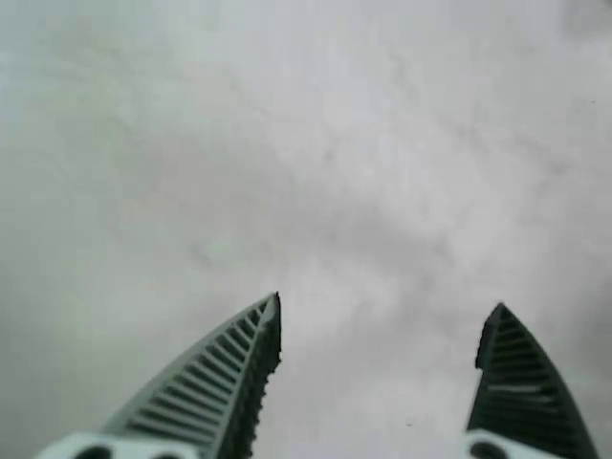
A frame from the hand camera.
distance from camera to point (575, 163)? approximately 12.2 centimeters
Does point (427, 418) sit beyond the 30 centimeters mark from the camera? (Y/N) N
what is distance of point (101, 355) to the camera approximately 14.4 centimeters
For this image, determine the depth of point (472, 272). approximately 12.9 centimeters
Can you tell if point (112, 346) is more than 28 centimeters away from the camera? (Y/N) N
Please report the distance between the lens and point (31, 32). approximately 13.1 centimeters
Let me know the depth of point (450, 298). approximately 13.0 centimeters
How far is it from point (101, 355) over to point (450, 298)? approximately 11.4 centimeters
